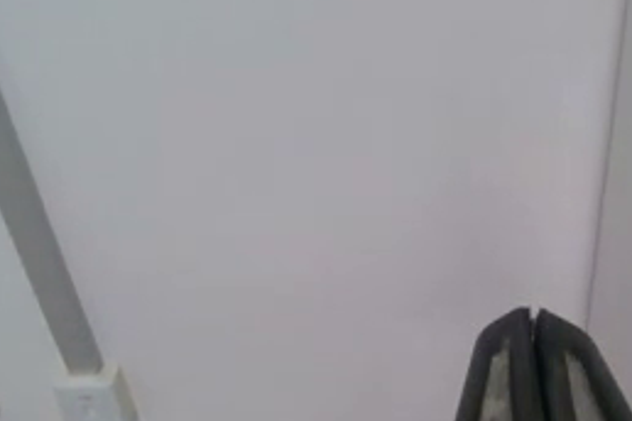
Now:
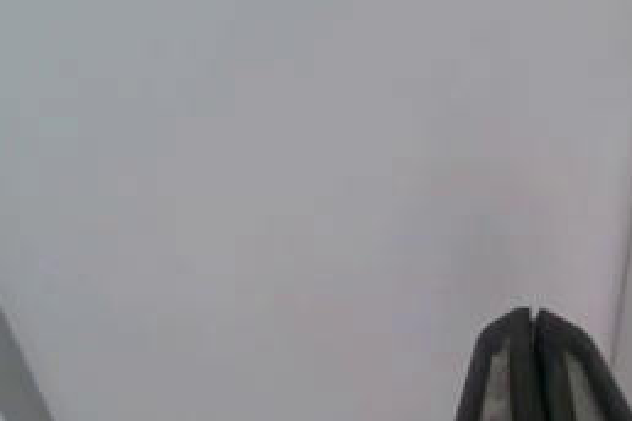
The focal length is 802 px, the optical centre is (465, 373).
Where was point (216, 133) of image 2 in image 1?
[247, 71]
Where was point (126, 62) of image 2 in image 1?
[172, 8]
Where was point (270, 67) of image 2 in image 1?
[294, 13]
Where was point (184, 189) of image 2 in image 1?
[218, 122]
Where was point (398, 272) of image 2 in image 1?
[402, 200]
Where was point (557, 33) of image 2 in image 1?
out of view
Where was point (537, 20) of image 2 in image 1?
out of view
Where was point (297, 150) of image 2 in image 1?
[316, 88]
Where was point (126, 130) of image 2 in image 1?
[170, 69]
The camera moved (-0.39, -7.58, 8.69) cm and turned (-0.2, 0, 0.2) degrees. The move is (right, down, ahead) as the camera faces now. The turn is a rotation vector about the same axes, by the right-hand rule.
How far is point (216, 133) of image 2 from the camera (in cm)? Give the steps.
In image 1: (247, 71)
Lens distortion: small
Corrected for the turn = (247, 71) rotated by (0.2, 0, -0.2) degrees = (246, 69)
Shift in y = 69 - 133 = -64 px
Pixels from centre = 69 - 373 = -304 px
Depth = (focal length * move down - pixels from centre * move ahead) / shift = (802 * (-7.58) - (-304) * 8.69) / (-64) = (-6079.16 - (-2641.76)) / (-64) = -3437.4 / (-64) = 53.7 cm
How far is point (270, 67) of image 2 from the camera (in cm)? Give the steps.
In image 1: (294, 13)
Lens distortion: small
Corrected for the turn = (294, 13) rotated by (0.2, 0, -0.2) degrees = (292, 10)
Shift in y = 10 - 67 = -57 px
Pixels from centre = 10 - 373 = -363 px
Depth = (focal length * move down - pixels from centre * move ahead) / shift = (802 * (-7.58) - (-363) * 8.69) / (-57) = (-6079.16 - (-3154.47)) / (-57) = -2924.69 / (-57) = 51.3 cm
